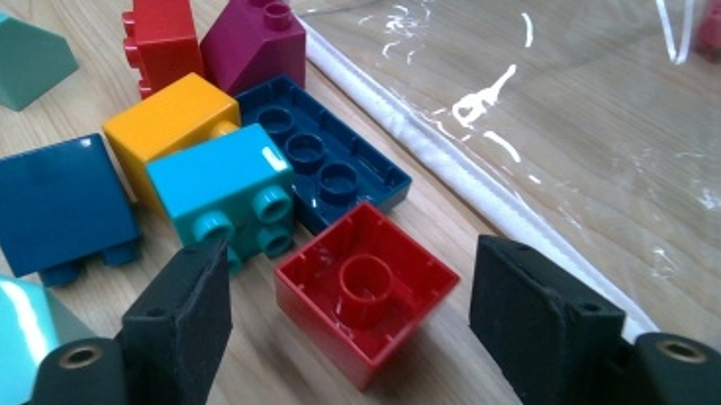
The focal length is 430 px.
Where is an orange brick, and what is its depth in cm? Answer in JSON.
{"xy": [167, 122], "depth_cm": 11.3}
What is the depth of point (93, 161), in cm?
10.9
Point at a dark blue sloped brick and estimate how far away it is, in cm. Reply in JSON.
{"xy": [49, 200], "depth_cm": 10.7}
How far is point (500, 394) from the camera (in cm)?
10.8
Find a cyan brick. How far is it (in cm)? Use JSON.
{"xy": [222, 192], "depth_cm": 10.1}
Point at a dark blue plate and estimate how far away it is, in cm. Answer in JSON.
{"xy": [324, 155], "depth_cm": 13.4}
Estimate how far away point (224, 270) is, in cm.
8.5
